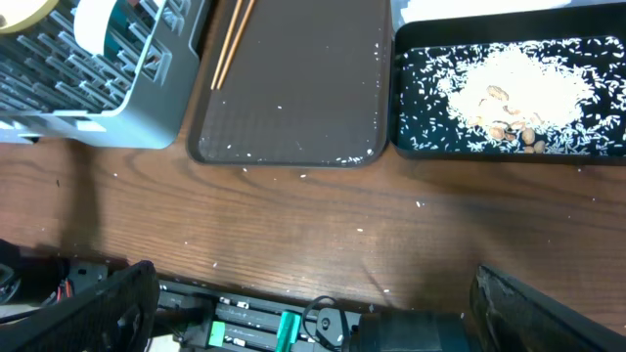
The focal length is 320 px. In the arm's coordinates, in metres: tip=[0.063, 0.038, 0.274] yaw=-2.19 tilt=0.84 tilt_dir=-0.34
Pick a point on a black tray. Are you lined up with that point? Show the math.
Black tray: at (294, 113)
Spot straight below the gripper: (384, 296)
Error right in the image ≈ -0.109 m
Error up in the image ≈ 0.244 m
Image right, in the arm's axes = (cos(yaw), sin(yaw)) = (cos(-2.19), sin(-2.19)) = (-0.580, -0.814)
Image up, in the arm's axes = (-sin(yaw), cos(yaw)) = (0.814, -0.580)
Move = error right × image right + error up × image up = -0.109 × (-0.580, -0.814) + 0.244 × (0.814, -0.580) = (0.262, -0.053) m
Target = tip + move = (0.063, 0.038) + (0.262, -0.053) = (0.325, -0.015) m
Length of the move = √(0.262² + (-0.053)²) = 0.267 m
Lined up (within 0.02 m)? 0.267 ≥ 0.02, so no
